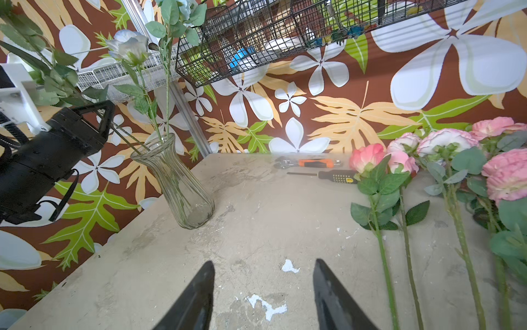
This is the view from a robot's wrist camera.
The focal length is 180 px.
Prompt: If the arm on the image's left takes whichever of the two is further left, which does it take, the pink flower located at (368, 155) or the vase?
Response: the vase

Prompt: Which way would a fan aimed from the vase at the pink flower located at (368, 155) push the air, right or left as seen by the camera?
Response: right

